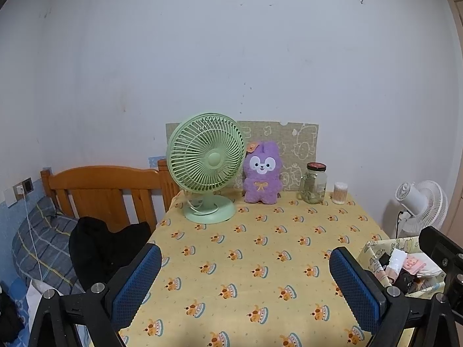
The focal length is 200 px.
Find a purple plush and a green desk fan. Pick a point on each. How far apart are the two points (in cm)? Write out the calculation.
Purple plush: at (262, 185), depth ≈ 69.8 cm
Green desk fan: at (206, 149), depth ≈ 48.3 cm
Gap in the image plane ≈ 17.8 cm
Depth gap = 69.8 - 48.3 = 21.5 cm
Distance = √(gap in the image plane² + depth gap²) = √(17.8² + 21.5²) = 27.9 cm
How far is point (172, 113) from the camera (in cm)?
70.8
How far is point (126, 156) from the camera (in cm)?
77.0
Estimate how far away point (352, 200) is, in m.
0.74
